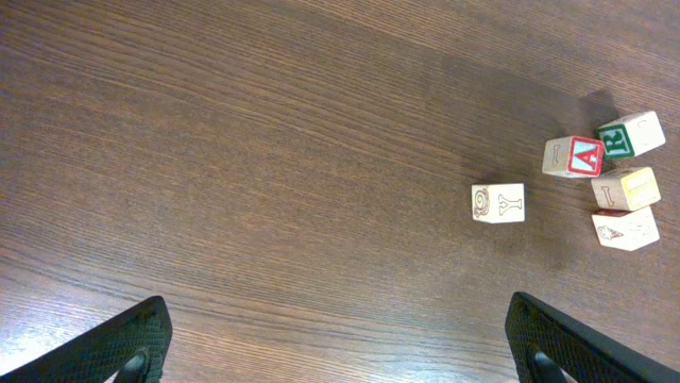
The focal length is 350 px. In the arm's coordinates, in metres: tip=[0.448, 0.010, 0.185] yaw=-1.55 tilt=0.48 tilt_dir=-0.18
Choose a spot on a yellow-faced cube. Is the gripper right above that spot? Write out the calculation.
Yellow-faced cube: at (638, 188)
Going straight down, the gripper lands at: (314, 235)
Error right in the picture ≈ 0.269 m
Error up in the picture ≈ 0.043 m
Picture right, in the arm's axes = (cos(yaw), sin(yaw)) = (cos(-1.55), sin(-1.55)) = (0.021, -1.000)
Picture up, in the arm's axes = (-sin(yaw), cos(yaw)) = (1.000, 0.021)
Move = error right × picture right + error up × picture up = 0.269 × (0.021, -1.000) + 0.043 × (1.000, 0.021) = (0.049, -0.268) m
Target = tip + move = (0.448, 0.010) + (0.049, -0.268) = (0.497, -0.258) m
Length of the move = √(0.049² + (-0.268)²) = 0.272 m
Lined up (within 0.02 m)? 0.272 ≥ 0.02, so no
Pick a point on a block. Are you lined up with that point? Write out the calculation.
Block: at (583, 157)
Going straight down, the gripper lands at: (314, 235)
Error right in the picture ≈ 0.219 m
Error up in the picture ≈ 0.067 m
Picture right, in the arm's axes = (cos(yaw), sin(yaw)) = (cos(-1.55), sin(-1.55)) = (0.021, -1.000)
Picture up, in the arm's axes = (-sin(yaw), cos(yaw)) = (1.000, 0.021)
Move = error right × picture right + error up × picture up = 0.219 × (0.021, -1.000) + 0.067 × (1.000, 0.021) = (0.072, -0.218) m
Target = tip + move = (0.448, 0.010) + (0.072, -0.218) = (0.520, -0.208) m
Length of the move = √(0.072² + (-0.218)²) = 0.230 m
Lined up (within 0.02 m)? 0.230 ≥ 0.02, so no
